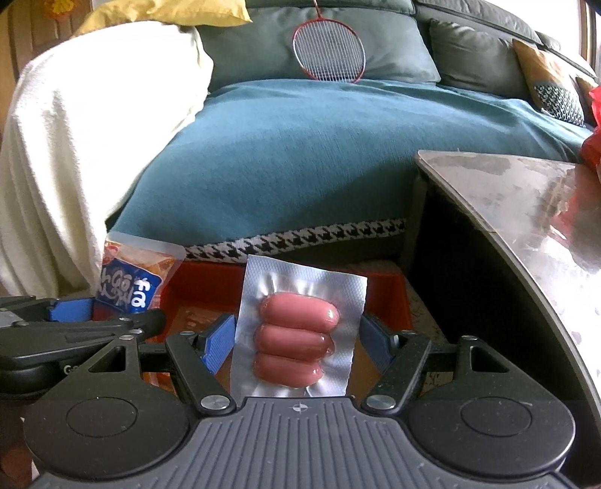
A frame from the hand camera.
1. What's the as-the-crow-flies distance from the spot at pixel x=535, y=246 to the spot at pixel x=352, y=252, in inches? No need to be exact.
Roughly 9 in.
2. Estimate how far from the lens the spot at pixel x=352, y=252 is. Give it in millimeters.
Roughly 349 mm.
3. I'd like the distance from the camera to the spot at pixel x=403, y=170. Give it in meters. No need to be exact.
Roughly 0.29 m.
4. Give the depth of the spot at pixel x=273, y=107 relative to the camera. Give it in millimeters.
Roughly 438 mm.
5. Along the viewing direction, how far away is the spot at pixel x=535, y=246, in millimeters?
Roughly 162 mm.
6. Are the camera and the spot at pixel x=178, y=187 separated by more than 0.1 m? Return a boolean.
True
